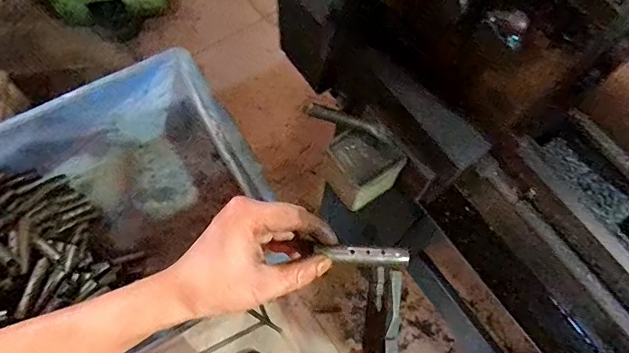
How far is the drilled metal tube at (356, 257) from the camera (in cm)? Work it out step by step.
Edges: (314, 250), (409, 259)
Actual span ≈ 7.2 cm
Span in the image = sqrt((409 - 314)^2 + (259 - 250)^2) = 95 px
Focal length ≈ 450 px
Distance = focal length * actual span / span in the image = 450 * 7.2 / 95 = 34.1 cm
